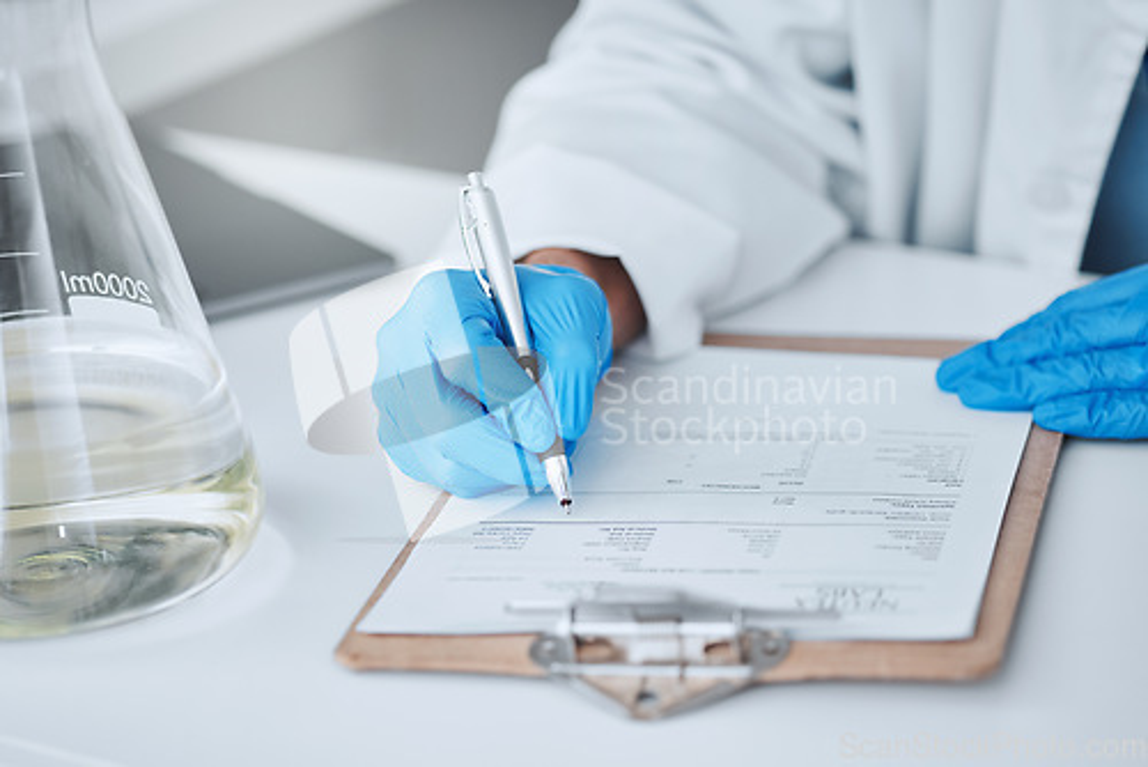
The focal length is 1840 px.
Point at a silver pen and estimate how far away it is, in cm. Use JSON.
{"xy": [506, 301], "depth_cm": 69.6}
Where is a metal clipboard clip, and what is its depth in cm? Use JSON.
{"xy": [660, 646], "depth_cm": 56.9}
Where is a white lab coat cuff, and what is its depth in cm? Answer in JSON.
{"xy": [618, 230], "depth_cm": 83.7}
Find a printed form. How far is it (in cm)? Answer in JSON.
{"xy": [740, 504], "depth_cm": 65.2}
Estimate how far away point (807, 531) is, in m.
0.631
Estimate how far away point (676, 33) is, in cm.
95.4
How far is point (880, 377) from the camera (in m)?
0.756
